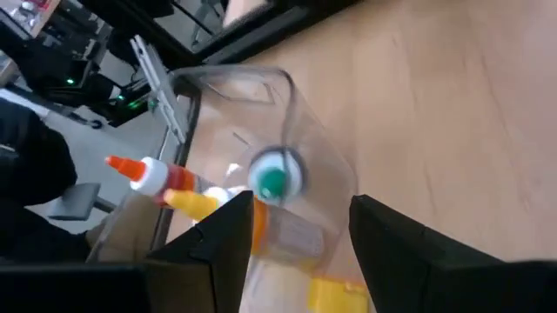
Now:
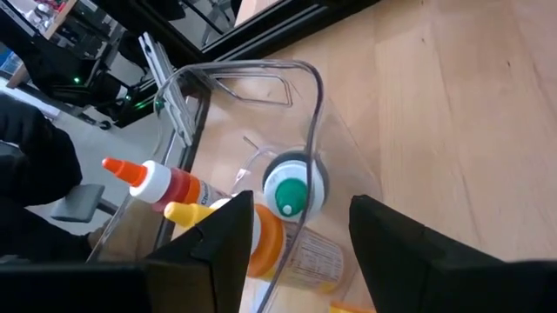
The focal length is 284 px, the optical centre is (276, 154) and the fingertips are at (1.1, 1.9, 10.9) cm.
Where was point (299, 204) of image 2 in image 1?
[277, 189]
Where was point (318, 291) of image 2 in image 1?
[302, 267]
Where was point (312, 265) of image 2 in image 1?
[295, 244]
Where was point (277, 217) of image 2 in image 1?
[261, 202]
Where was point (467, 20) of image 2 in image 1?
[435, 21]
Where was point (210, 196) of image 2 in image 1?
[204, 188]
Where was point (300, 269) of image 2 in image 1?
[285, 248]
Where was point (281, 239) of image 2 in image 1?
[265, 221]
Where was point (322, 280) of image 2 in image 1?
[305, 257]
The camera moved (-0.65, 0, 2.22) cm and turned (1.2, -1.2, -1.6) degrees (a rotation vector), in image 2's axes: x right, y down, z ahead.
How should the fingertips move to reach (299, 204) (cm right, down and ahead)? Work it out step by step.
Match in image 1: (277, 189)
Lens distortion: small
Corrected for the turn = (277, 189) rotated by (-1.2, 1.2, 1.6) degrees = (282, 195)
Parallax in x = 282 - 299 = -17 px
Pixels from centre = 282 - 276 = 6 px
Depth = (focal length * move right - pixels from centre * move ahead) / parallax = (284 * (-0.65) - 6 * 2.22) / (-17) = (-184.6 - 13.32) / (-17) = -197.92 / (-17) = 11.6 cm
Right of the camera = (x - centre x) * depth / focal length = (299 - 276) * 11.6 / 284 = 0.9 cm
Down from the camera = (y - centre y) * depth / focal length = (204 - 154) * 11.6 / 284 = 2.0 cm
From the fingertips = (right, down, depth) - fingertips = (0.9, 2.0, 11.6) - (1.1, 1.9, 10.9) = (-0.2, 0.1, 0.7) cm
Between the fingers? maybe
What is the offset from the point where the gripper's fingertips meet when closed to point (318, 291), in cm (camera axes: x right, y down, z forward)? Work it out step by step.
Match in image 1: (302, 267)
Lens distortion: small
Corrected for the turn = (302, 267) rotated by (-1.2, 1.2, 1.6) degrees = (305, 275)
Parallax in y = 275 - 291 = -16 px
Pixels from centre = 275 - 154 = 121 px
Depth = (focal length * move down - pixels from centre * move ahead) / parallax = (284 * 0 - 121 * 2.22) / (-16) = (0 - 268.62) / (-16) = -268.62 / (-16) = 16.8 cm
Right of the camera = (x - centre x) * depth / focal length = (318 - 276) * 16.8 / 284 = 2.5 cm
Down from the camera = (y - centre y) * depth / focal length = (291 - 154) * 16.8 / 284 = 8.1 cm
From the fingertips = (right, down, depth) - fingertips = (2.5, 8.1, 16.8) - (1.1, 1.9, 10.9) = (1.4, 6.2, 5.9) cm
Between the fingers? no
